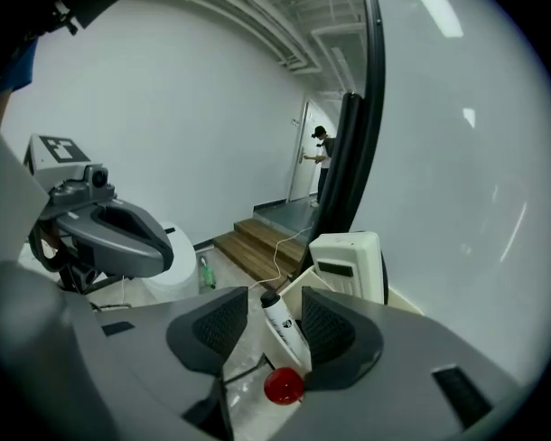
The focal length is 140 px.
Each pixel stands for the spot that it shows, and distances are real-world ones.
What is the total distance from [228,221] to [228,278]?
0.77 m

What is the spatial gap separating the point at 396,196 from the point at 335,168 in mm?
68

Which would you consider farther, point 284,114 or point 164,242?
point 284,114

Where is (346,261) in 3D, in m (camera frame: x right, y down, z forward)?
(0.053, 0.031, 0.094)

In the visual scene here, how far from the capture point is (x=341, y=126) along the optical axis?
4.76 inches

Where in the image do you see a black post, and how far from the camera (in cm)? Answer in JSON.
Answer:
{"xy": [341, 169], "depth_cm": 13.4}

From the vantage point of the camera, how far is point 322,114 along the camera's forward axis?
96.91 inches

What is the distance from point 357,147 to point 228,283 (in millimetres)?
1339

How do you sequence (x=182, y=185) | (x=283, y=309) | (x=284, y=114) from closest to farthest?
(x=283, y=309)
(x=182, y=185)
(x=284, y=114)

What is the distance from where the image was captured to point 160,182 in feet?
2.98

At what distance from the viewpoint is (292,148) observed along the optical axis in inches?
86.12

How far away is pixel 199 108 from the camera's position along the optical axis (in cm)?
89.5

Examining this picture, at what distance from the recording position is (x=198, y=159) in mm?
1107

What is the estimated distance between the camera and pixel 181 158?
38.48 inches

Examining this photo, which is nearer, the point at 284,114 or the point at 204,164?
the point at 204,164

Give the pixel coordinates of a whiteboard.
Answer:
[461, 169]

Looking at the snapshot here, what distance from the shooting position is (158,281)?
0.55 meters

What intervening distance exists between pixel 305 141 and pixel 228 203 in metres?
1.93

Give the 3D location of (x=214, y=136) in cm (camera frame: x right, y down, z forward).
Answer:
(-58.8, -81.3, 113.4)
